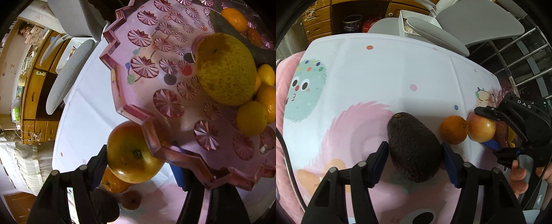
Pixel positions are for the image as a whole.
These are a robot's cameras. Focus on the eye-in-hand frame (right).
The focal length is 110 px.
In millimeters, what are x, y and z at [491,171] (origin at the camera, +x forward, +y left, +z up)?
(60, -64, -45)

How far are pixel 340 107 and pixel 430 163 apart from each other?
130 mm

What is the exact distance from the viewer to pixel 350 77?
0.131 m

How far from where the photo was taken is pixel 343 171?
66 mm

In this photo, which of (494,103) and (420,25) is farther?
(494,103)

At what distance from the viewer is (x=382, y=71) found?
6.00 inches

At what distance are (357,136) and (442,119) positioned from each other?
131 millimetres

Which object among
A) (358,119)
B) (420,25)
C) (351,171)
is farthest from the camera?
(420,25)

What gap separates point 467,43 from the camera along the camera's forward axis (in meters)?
0.321

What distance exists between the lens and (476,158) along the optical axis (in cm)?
18.8

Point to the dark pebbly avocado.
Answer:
(412, 148)

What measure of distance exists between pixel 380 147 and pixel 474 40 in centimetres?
48.6

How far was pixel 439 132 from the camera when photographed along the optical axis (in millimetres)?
165

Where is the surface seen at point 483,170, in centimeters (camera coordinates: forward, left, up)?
(6.7, -5.9, -4.6)

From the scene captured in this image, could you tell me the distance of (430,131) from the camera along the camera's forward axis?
11.0 cm

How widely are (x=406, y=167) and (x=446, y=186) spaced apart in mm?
114

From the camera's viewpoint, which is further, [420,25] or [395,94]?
[420,25]

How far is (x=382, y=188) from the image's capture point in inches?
4.54
